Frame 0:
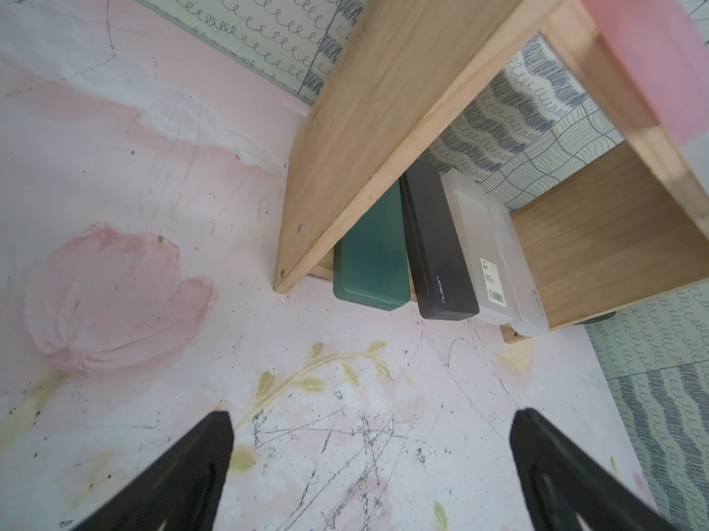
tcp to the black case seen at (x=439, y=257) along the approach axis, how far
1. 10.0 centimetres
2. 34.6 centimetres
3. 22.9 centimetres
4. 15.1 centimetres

3.

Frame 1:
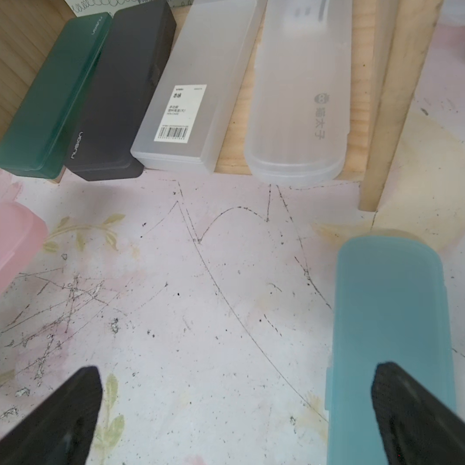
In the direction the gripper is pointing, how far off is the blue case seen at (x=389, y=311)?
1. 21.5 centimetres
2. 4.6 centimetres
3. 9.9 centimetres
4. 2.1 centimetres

3.

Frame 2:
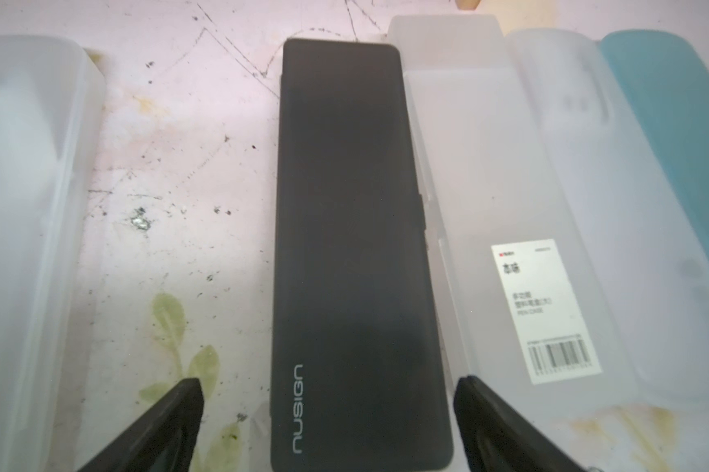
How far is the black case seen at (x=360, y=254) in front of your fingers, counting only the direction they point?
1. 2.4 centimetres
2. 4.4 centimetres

2.

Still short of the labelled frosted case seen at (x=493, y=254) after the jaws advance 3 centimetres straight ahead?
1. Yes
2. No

1.

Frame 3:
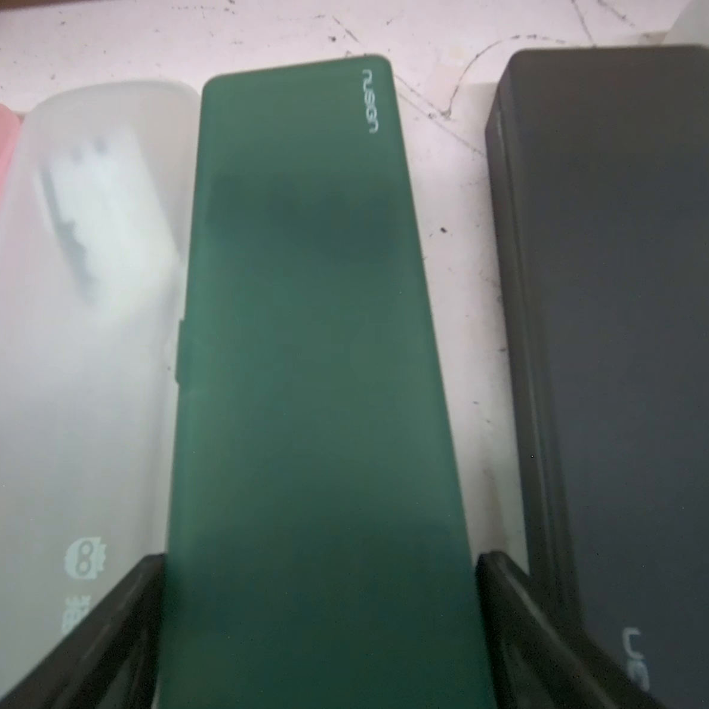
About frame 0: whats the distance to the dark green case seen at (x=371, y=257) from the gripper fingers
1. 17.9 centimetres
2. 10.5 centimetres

1.

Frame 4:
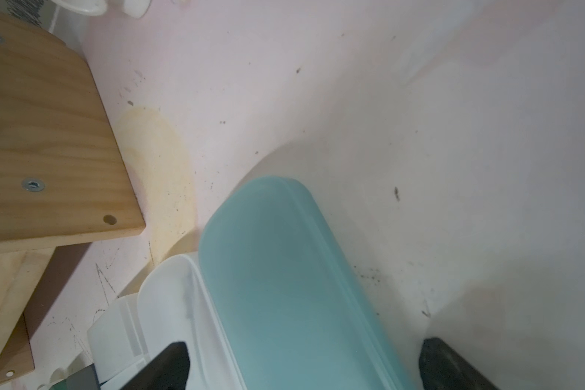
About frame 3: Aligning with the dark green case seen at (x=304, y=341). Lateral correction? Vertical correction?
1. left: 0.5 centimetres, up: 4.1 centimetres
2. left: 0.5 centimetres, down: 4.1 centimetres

1.

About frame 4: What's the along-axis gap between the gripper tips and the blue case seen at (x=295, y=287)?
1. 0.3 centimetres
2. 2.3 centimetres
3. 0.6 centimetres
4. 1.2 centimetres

2.

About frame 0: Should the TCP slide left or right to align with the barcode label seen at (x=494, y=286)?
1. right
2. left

1.

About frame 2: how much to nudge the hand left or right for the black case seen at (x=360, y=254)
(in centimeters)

Right: 1.4 centimetres.

